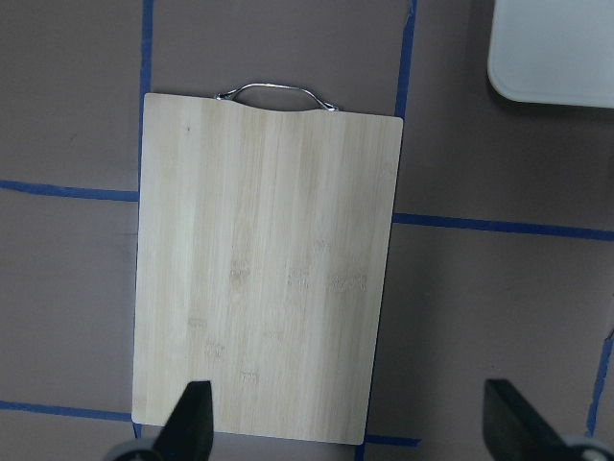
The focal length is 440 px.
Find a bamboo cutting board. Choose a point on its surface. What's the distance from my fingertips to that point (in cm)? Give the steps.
Where the fingertips would meet: pixel (344, 392), depth ~ 16.0 cm
Bamboo cutting board: pixel (265, 211), depth ~ 43.1 cm
Ahead = object depth - fingertip depth = 43.1 - 16.0 = 27.1 cm
Right of the fingertips ~ -5.5 cm
Down from the fingertips ~ -7.7 cm
Total distance = sqrt(ahead**2 + right**2 + down**2) = sqrt(27.1**2 + (-5.5)**2 + (-7.7)**2) = 28.7 cm
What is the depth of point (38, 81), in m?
0.426
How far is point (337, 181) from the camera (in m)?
0.426
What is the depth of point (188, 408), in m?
0.127
